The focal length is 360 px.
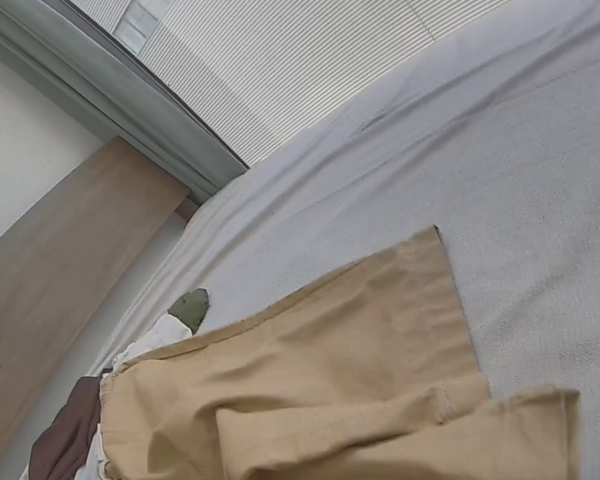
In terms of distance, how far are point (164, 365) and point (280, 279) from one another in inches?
7.02

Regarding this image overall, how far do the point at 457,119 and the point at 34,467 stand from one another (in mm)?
885

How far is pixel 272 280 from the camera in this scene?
464 mm

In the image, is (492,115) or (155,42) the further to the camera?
(155,42)

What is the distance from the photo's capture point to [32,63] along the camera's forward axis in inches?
47.56

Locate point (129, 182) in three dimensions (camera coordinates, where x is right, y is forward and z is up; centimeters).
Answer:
(-65.1, 135.1, 24.6)

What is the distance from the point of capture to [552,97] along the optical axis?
1.101 ft

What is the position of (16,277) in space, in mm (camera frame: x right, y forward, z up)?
(-855, 914, -67)

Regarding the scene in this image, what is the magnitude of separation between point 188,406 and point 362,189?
0.344 metres

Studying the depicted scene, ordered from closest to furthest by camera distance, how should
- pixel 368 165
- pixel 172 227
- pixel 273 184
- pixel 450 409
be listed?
1. pixel 450 409
2. pixel 368 165
3. pixel 273 184
4. pixel 172 227

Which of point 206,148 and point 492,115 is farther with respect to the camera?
point 206,148

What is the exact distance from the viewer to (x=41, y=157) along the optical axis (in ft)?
3.954

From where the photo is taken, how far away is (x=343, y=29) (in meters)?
1.120

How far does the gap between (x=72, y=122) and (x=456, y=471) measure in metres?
1.717

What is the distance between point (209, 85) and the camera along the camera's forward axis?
1364 mm

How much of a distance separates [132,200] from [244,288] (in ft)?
3.312

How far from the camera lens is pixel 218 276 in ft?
2.107

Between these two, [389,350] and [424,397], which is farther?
[389,350]

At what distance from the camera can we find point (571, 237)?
0.662 feet

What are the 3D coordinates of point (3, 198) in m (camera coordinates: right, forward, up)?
(-0.997, 1.034, 0.201)

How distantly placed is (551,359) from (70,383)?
115.4 cm

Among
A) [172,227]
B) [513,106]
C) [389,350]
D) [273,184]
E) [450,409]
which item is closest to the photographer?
[450,409]

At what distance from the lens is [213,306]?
550 millimetres
